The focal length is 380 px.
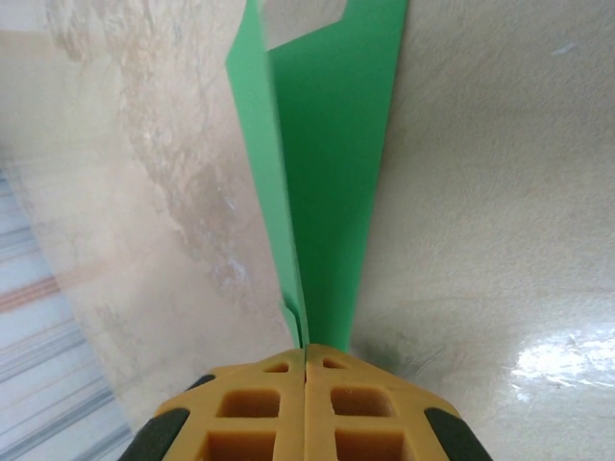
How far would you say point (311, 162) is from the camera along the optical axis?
0.529 feet

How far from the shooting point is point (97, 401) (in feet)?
2.126

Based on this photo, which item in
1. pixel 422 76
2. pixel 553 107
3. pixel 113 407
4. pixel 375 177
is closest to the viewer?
pixel 553 107

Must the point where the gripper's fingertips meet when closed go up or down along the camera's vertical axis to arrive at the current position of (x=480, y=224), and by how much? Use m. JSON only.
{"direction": "up", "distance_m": 0.035}

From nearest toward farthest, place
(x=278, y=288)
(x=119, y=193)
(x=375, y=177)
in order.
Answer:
(x=375, y=177), (x=278, y=288), (x=119, y=193)

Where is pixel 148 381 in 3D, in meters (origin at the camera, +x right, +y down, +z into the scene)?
(-0.193, 0.189, 0.463)

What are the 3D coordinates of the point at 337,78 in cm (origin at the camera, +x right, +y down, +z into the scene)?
(1.2, -5.7, 14.3)

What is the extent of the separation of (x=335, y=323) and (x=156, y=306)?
241mm

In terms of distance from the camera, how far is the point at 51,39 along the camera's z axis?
326mm

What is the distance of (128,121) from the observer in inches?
10.94

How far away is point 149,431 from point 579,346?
12.8 centimetres

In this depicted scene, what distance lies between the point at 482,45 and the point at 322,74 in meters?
0.058

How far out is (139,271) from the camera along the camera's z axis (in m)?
0.359

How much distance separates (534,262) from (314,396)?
9.2 cm

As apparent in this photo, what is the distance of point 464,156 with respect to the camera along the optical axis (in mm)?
125

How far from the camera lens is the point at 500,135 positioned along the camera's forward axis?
0.380 ft

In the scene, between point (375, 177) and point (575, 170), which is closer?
point (575, 170)

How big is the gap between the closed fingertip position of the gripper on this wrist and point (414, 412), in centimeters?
3.6

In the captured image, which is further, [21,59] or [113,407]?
[113,407]

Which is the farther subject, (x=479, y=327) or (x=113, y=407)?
(x=113, y=407)

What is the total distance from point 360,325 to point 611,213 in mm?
111

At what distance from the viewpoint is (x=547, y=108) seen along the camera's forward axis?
106 millimetres

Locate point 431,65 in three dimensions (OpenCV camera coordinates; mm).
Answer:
(41, -53, 123)

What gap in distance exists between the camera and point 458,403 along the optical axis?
0.159 meters

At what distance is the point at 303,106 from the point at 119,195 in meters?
0.245

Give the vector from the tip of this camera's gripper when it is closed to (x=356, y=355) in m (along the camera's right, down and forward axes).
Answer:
(0.026, 0.031, 0.098)

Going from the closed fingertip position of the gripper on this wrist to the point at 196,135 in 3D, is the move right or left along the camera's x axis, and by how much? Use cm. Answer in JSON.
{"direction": "left", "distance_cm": 6.5}
